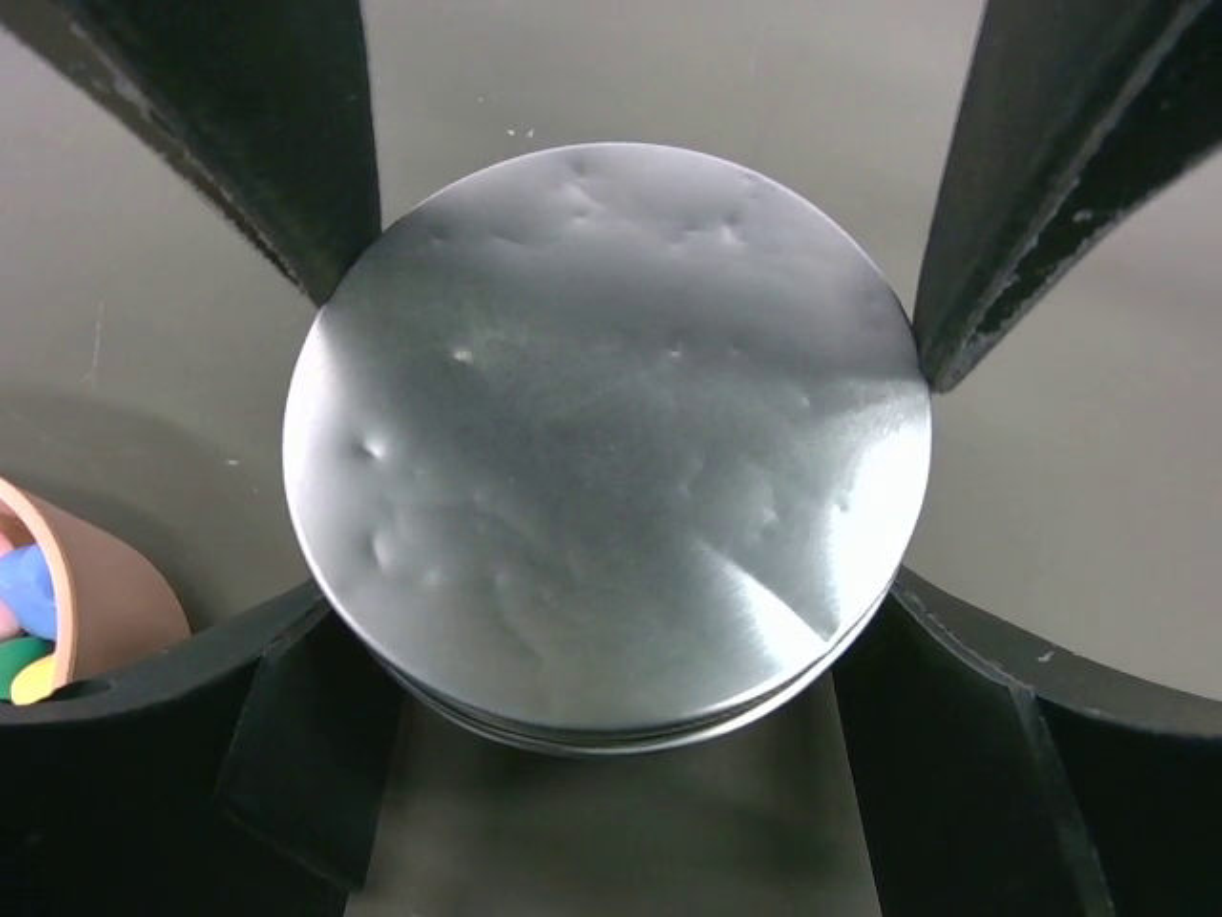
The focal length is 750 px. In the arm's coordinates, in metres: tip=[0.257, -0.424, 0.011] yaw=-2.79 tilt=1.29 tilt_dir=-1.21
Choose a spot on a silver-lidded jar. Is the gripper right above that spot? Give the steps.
Silver-lidded jar: at (608, 419)
Where the gripper would land: (625, 555)
Gap right in the image ≈ 0.000 m
Gap up in the image ≈ -0.002 m
Image right, in the arm's axes = (cos(yaw), sin(yaw)) = (cos(-2.79), sin(-2.79)) = (-0.939, -0.344)
Image up, in the arm's axes = (-sin(yaw), cos(yaw)) = (0.344, -0.939)
Move = gap right × image right + gap up × image up = 0.000 × (-0.939, -0.344) + (-0.002) × (0.344, -0.939) = (-0.001, 0.002) m
New position = tip + move = (0.257, -0.424) + (-0.001, 0.002) = (0.256, -0.422) m
Distance to move = √((-0.001)² + 0.002²) = 0.002 m
Lined up (within 0.02 m)? 0.002 < 0.02, so yes
